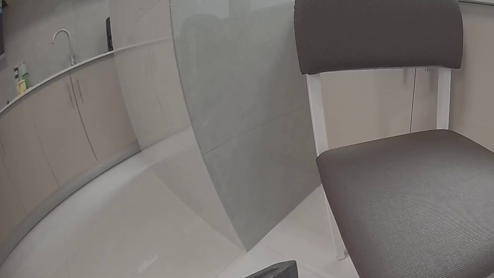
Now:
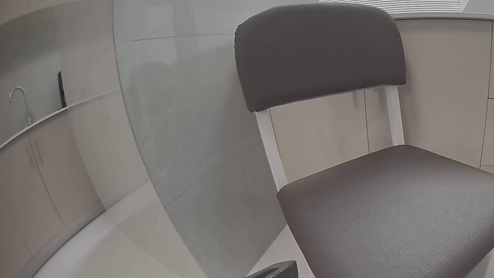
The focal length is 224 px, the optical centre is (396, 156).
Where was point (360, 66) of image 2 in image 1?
[418, 43]
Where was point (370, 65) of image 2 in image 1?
[427, 44]
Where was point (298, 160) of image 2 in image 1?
[341, 128]
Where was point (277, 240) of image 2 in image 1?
[306, 200]
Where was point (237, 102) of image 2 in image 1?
[288, 63]
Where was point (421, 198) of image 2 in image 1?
[461, 187]
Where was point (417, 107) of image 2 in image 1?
[466, 94]
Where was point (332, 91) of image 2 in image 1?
[386, 64]
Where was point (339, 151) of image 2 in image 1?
[381, 125]
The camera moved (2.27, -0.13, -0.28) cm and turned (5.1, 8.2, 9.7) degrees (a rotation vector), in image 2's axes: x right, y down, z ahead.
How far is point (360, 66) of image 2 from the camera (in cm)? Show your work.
In image 1: (418, 43)
Lens distortion: too large to triangulate
Estimated depth: about 48.4 cm
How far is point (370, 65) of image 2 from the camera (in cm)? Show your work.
In image 1: (427, 44)
Lens distortion: too large to triangulate
Estimated depth: about 50.0 cm
